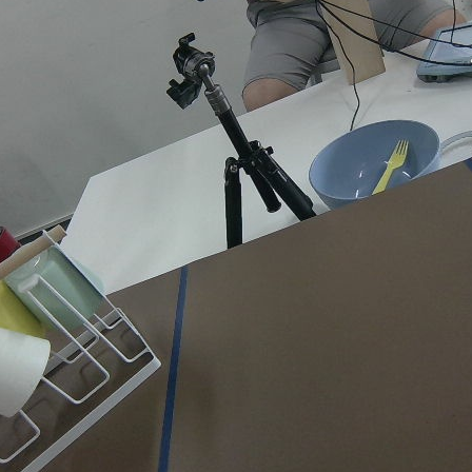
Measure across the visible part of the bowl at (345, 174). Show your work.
True span ≈ 19.6 cm
Edges: (309, 181), (437, 135)
Span in pixels = √((437 − 309)² + (181 − 135)²) = 136 px
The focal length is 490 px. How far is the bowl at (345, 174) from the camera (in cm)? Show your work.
Distance = focal length × true span ÷ span in pixels = 490 × 19.6 ÷ 136 = 70.6 cm
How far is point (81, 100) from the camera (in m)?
2.34
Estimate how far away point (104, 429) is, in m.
0.50
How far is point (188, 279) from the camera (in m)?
0.64
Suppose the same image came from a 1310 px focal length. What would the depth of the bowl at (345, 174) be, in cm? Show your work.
Distance = focal length × true span ÷ span in pixels = 1310 × 19.6 ÷ 136 = 188.8 cm
